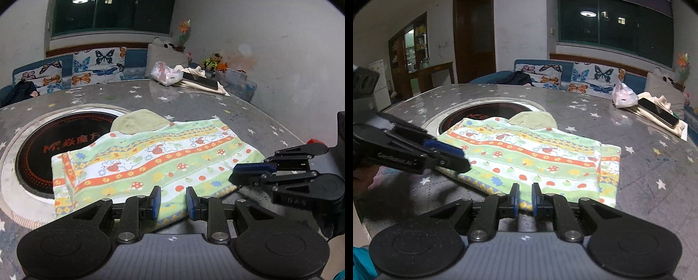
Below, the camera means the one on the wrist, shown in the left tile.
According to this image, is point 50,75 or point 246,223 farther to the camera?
point 50,75

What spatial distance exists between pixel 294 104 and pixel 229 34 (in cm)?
117.3

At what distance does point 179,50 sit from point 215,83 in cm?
210.7

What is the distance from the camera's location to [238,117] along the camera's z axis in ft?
1.405

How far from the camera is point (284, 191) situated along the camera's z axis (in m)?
0.129

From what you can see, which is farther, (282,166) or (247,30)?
(247,30)

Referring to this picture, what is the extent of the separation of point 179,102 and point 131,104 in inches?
5.20

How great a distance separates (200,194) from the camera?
0.177 meters

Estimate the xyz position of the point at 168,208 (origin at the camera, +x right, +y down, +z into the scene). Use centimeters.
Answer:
(-0.5, 5.6, 15.1)

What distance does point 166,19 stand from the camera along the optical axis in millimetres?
2195

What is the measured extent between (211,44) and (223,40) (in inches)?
8.80

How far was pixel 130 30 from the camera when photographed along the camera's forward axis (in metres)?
1.947

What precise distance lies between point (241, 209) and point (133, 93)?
0.453m

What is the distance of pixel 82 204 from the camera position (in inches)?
5.48

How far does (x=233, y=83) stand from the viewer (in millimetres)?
1492

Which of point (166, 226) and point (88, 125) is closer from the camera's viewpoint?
point (166, 226)

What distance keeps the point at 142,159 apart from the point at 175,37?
2.912 meters

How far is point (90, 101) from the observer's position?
0.373 metres

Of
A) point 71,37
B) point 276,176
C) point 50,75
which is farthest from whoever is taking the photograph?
point 71,37

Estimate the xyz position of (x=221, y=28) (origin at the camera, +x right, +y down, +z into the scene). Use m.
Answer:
(0.630, -1.623, 1.586)

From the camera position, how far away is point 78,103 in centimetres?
35.5

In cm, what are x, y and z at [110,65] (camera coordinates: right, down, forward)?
(-69.4, -95.4, 148.5)

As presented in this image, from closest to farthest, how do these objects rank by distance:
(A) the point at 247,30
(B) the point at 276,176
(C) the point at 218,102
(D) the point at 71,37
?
(B) the point at 276,176 → (C) the point at 218,102 → (A) the point at 247,30 → (D) the point at 71,37
